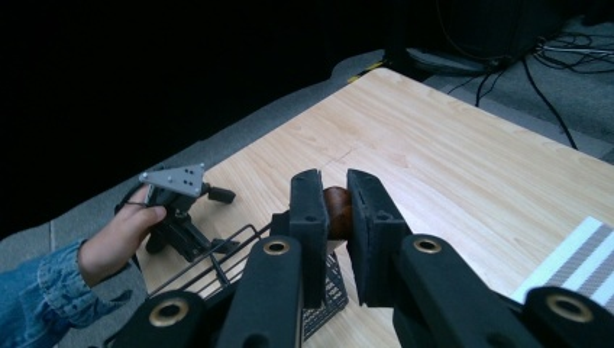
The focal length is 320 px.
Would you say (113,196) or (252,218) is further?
(113,196)

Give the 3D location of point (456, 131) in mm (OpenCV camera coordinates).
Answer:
(249, -72, 515)

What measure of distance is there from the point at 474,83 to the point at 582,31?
702mm

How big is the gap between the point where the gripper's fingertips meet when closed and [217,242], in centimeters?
35.3

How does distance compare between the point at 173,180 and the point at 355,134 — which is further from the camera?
the point at 355,134

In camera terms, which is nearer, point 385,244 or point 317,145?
point 385,244

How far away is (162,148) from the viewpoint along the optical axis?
4.900 ft

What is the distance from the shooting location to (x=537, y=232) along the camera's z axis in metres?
0.378

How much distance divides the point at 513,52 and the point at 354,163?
1510mm

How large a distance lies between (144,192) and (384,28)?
4.967ft

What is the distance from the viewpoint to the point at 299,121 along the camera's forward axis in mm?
620

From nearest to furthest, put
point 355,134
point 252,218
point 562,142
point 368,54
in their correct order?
point 252,218
point 355,134
point 562,142
point 368,54

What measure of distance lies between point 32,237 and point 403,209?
1.761 m

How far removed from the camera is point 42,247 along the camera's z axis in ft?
4.614

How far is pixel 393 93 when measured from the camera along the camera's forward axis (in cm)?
61.6

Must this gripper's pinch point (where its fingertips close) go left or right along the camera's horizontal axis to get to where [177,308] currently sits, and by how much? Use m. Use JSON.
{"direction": "left", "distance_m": 0.033}

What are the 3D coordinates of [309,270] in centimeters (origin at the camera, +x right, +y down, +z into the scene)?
(0.1, 2.4, 7.9)

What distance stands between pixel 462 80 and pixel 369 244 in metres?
1.809

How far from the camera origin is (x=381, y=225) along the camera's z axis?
76 millimetres

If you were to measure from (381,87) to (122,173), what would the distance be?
133.4cm

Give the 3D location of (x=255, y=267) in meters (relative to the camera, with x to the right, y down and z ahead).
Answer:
(-0.010, 0.019, 0.063)

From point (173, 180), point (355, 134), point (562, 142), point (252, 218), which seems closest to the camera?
point (173, 180)

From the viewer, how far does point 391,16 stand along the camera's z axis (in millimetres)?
1494

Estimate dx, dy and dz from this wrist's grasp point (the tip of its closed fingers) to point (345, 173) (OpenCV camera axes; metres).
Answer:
(0.054, -0.011, 0.393)

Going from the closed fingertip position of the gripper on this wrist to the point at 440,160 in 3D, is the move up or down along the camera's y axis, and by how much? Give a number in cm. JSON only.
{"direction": "up", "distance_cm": 3.1}

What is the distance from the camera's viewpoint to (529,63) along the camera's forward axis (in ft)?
5.290

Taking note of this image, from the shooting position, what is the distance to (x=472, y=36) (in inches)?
62.20
